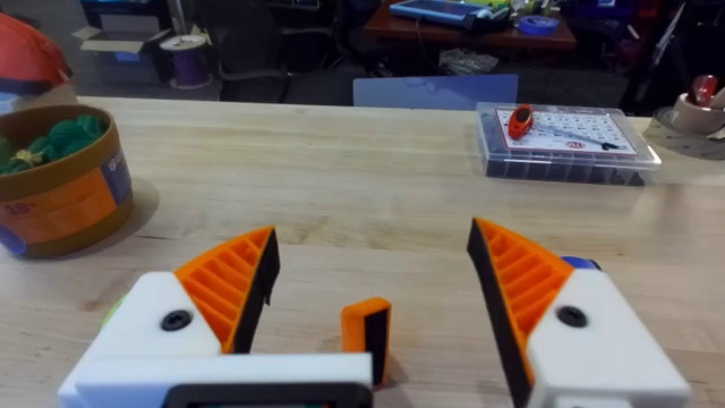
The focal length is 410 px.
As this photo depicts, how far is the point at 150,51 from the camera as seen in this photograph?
2.729 metres

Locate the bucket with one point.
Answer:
[57,194]

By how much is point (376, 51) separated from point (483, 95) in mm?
811

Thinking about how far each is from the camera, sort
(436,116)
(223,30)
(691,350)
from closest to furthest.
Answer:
(691,350), (436,116), (223,30)

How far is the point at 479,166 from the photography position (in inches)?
20.20

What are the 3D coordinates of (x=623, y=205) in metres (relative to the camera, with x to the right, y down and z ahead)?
(0.281, 0.008, 0.455)

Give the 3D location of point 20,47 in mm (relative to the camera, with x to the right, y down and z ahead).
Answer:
(-440, -192, 525)

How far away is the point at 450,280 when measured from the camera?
14.60 inches

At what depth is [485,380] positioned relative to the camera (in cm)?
29.9

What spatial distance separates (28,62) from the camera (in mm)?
532

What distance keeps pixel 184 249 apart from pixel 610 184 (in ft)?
1.548

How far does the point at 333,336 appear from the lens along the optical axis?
0.326 metres

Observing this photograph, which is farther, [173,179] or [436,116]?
[436,116]

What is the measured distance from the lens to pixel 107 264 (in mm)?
381

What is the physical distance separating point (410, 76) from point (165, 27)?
2198 mm

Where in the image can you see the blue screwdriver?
(580, 263)

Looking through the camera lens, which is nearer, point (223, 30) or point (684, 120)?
point (684, 120)

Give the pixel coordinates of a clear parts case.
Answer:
(566,143)

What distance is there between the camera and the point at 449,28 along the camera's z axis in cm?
129.9

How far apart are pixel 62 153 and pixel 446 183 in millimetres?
387
